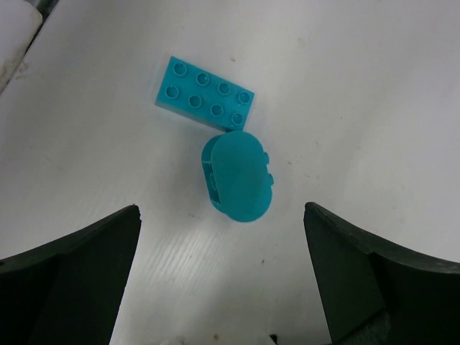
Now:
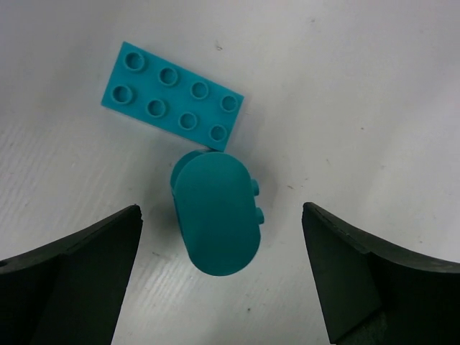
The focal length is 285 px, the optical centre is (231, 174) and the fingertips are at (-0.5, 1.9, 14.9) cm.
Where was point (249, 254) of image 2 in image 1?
[263, 207]
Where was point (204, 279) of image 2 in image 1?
[228, 234]
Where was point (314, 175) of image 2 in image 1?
[306, 154]
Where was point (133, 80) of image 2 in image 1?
[179, 82]
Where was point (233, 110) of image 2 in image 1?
[248, 102]
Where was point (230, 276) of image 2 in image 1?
[249, 225]
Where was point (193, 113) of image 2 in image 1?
[220, 104]
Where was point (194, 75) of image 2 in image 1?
[220, 78]
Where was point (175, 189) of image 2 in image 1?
[211, 157]
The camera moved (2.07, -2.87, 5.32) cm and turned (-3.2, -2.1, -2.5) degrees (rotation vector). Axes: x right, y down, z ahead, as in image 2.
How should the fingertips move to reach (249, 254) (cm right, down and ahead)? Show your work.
Same point in image 1: (263, 207)
Lens distortion: small
With the camera's turn undone = (263, 207) rotated by (3.2, 2.1, 2.5) degrees = (272, 193)
Shift in y = 193 - 254 = -61 px
Pixels from centre = 193 - 174 = 19 px
Depth = (focal length · move down - pixels from centre · move ahead) / shift = (285 · (-2.87) - 19 · 5.32) / (-61) = (-817.95 - 101.08) / (-61) = -919.03 / (-61) = 15.1 cm
Right of the camera = (x - centre x) · depth / focal length = (249 - 231) · 15.1 / 285 = 1.0 cm
Down from the camera = (y - centre y) · depth / focal length = (254 - 174) · 15.1 / 285 = 4.2 cm
Offset = (right, down, depth) - fingertips = (1.0, 4.2, 15.1) - (-0.5, 1.9, 14.9) = (1.5, 2.3, 0.2) cm
Would the fingertips close on that exact spot? maybe
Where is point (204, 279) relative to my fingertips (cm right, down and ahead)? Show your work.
Same point in image 1: (228, 234)
Lens distortion: small
With the camera's turn undone = (228, 234) rotated by (3.2, 2.1, 2.5) degrees = (236, 218)
Shift in y = 218 - 279 = -61 px
Pixels from centre = 218 - 174 = 44 px
Depth = (focal length · move down - pixels from centre · move ahead) / shift = (285 · (-2.87) - 44 · 5.32) / (-61) = (-817.95 - 234.08) / (-61) = -1052.03 / (-61) = 17.2 cm
Right of the camera = (x - centre x) · depth / focal length = (204 - 231) · 17.2 / 285 = -1.6 cm
Down from the camera = (y - centre y) · depth / focal length = (279 - 174) · 17.2 / 285 = 6.3 cm
Offset = (right, down, depth) - fingertips = (-1.6, 6.3, 17.2) - (-0.5, 1.9, 14.9) = (-1.1, 4.4, 2.3) cm
Would the fingertips close on that exact spot? no
